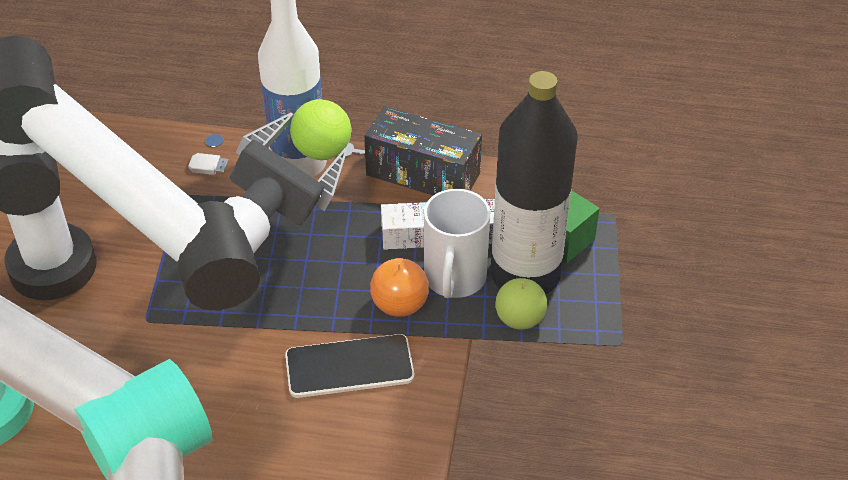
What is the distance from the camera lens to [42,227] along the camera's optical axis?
1478 millimetres

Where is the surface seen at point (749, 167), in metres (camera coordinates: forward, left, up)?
(2.829, -0.735, 0.164)

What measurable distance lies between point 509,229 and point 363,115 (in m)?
1.528

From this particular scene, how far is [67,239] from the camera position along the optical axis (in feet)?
5.005

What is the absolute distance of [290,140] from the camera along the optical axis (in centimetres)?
163.0

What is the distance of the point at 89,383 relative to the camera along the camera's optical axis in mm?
1160

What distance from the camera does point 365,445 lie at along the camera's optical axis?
139.7 cm

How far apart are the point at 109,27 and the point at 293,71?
5.829 feet

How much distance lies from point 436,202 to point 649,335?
1.102 meters

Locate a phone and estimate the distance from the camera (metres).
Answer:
(349,365), 1.462 metres

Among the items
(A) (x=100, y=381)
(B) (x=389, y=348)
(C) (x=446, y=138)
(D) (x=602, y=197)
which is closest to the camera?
(A) (x=100, y=381)

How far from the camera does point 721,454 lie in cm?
230.9

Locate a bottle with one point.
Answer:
[533, 187]

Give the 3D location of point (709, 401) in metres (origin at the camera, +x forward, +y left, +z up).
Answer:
(2.390, -0.545, -0.308)

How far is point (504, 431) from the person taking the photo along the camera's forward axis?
234.3 cm

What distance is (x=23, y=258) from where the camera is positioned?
1.529 metres

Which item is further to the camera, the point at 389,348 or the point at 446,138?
the point at 446,138

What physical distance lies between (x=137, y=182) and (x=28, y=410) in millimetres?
299

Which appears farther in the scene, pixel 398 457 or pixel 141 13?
pixel 141 13
